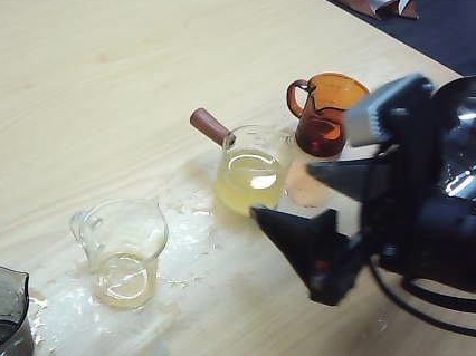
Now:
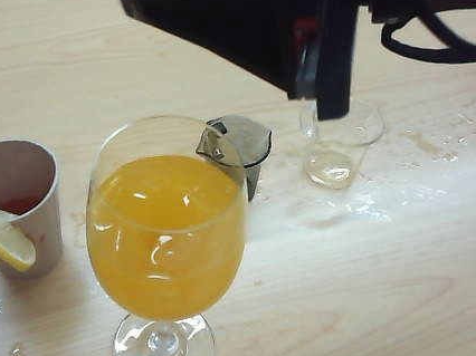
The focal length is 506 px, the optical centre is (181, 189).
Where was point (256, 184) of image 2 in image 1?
[31, 340]
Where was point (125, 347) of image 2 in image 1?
out of view
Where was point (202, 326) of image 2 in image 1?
out of view
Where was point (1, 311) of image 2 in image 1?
out of view
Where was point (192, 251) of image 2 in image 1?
out of view
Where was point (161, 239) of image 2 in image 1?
out of view
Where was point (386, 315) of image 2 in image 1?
out of view
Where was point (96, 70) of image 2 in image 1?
out of view
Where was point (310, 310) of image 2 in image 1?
out of view
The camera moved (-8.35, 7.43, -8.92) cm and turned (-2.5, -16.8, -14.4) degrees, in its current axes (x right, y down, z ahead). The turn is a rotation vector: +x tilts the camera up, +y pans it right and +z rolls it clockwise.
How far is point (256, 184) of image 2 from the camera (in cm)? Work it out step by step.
Same point in image 1: (31, 340)
Lens distortion: small
Without the rotation = (31, 340) rotated by (2.5, 16.8, 14.4) degrees = (155, 288)
Shift in y = 288 − 184 = 104 px
Pixels from centre = 288 − 189 = 99 px
Depth = (focal length × move down − pixels from centre × move ahead) / shift = (506 × 7.43 − 99 × (-8.92)) / 104 = (3759.58 − (-883.08)) / 104 = 4642.66 / 104 = 44.6 cm
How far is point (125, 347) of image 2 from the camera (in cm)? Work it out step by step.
Same point in image 1: out of view, so can't triangulate
Depth by eye ≈ 36.7 cm
